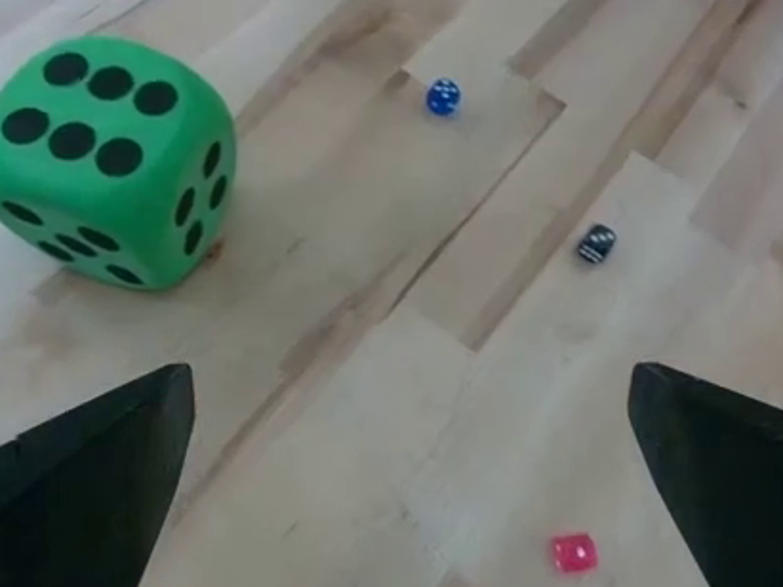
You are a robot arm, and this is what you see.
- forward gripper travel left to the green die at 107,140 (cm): 13.1
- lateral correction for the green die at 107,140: left
